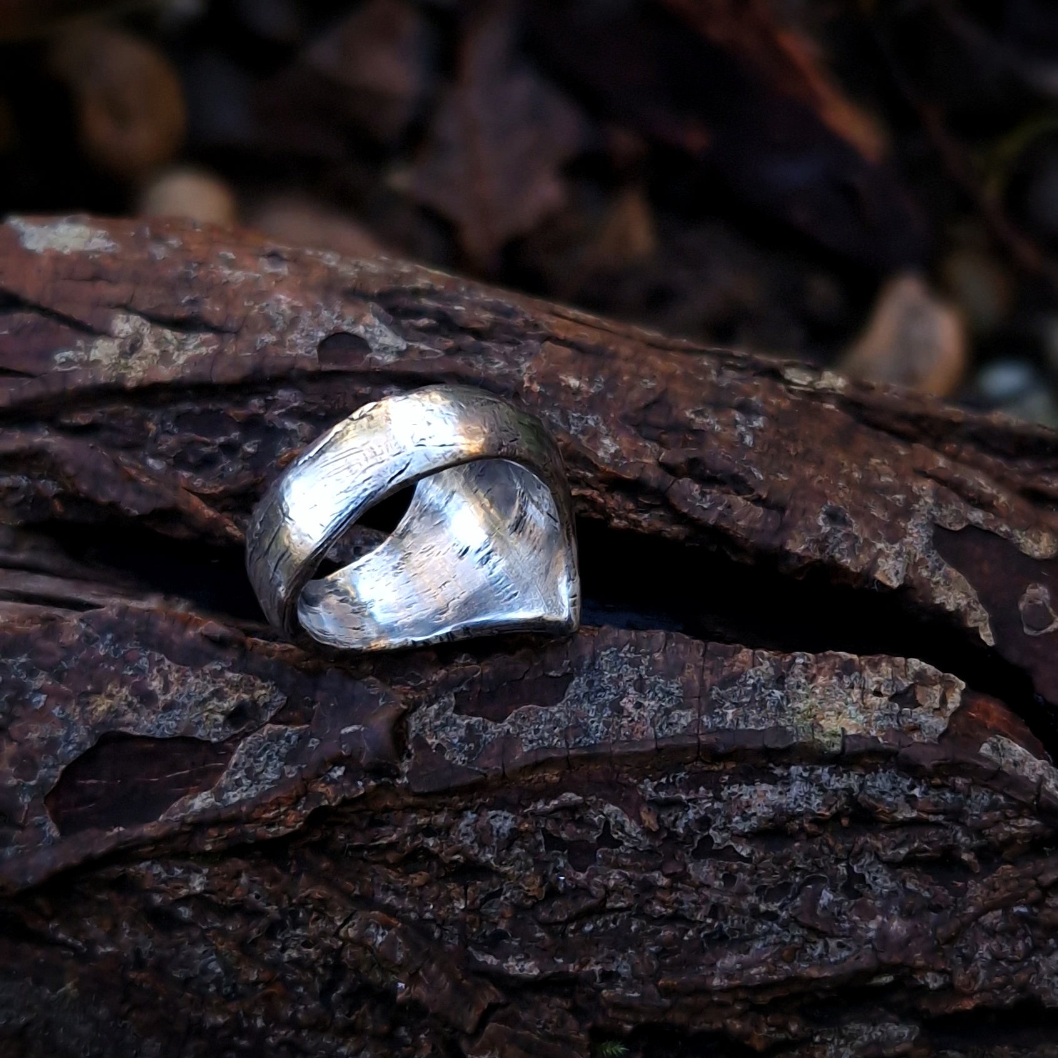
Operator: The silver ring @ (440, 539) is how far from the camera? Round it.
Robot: 13 cm
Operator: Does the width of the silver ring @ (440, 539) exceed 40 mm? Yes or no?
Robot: no
